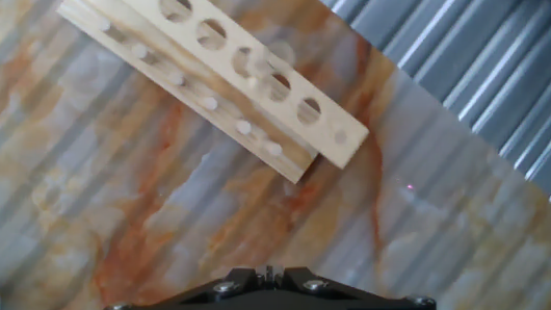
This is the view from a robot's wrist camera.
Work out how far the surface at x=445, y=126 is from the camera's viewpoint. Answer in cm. about 45.8 cm
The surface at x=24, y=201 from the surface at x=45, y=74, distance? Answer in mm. about 101 mm
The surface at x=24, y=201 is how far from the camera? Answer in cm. about 37.3 cm
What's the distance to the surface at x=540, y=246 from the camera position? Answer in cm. about 52.3 cm
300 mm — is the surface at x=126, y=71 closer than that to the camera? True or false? false
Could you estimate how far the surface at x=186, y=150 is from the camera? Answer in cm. about 39.7 cm
